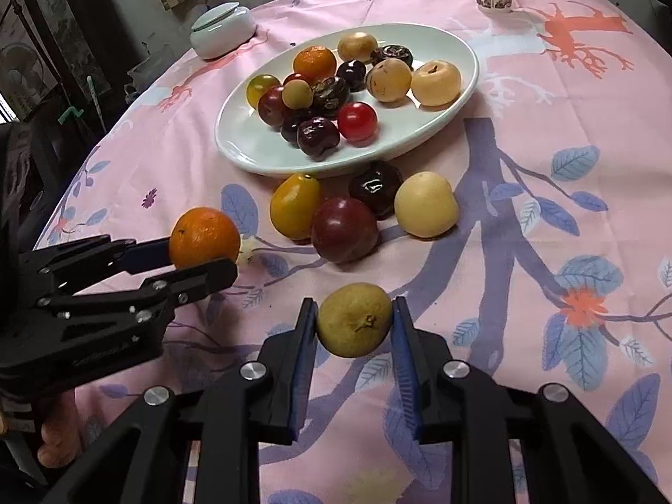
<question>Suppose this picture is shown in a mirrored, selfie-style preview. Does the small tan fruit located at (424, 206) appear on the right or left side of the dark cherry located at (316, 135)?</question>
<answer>left</answer>
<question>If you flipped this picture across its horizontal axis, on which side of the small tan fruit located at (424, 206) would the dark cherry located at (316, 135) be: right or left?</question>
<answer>left</answer>
